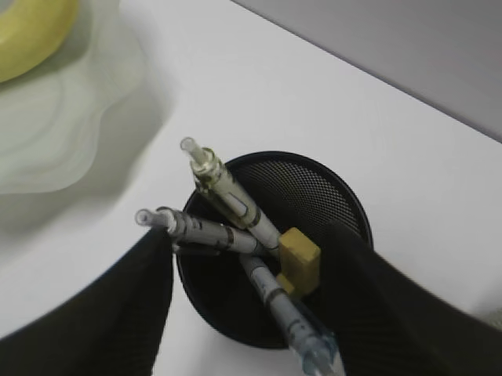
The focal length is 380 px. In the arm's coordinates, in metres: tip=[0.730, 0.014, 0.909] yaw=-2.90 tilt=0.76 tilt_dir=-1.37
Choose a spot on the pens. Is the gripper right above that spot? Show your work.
Pens: pixel (227, 195)
Going straight down, the gripper lands at: (242, 270)
Gap right in the image ≈ -0.007 m
Gap up in the image ≈ 0.027 m
Image right, in the arm's axes = (cos(yaw), sin(yaw)) = (cos(-2.90), sin(-2.90)) = (-0.971, -0.239)
Image up, in the arm's axes = (-sin(yaw), cos(yaw)) = (0.239, -0.971)
Move = gap right × image right + gap up × image up = -0.007 × (-0.971, -0.239) + 0.027 × (0.239, -0.971) = (0.013, -0.025) m
Target = tip + move = (0.730, 0.014) + (0.013, -0.025) = (0.743, -0.011) m
Length of the move = √(0.013² + (-0.025)²) = 0.028 m
Lined up (within 0.02 m)? 0.028 ≥ 0.02, so no
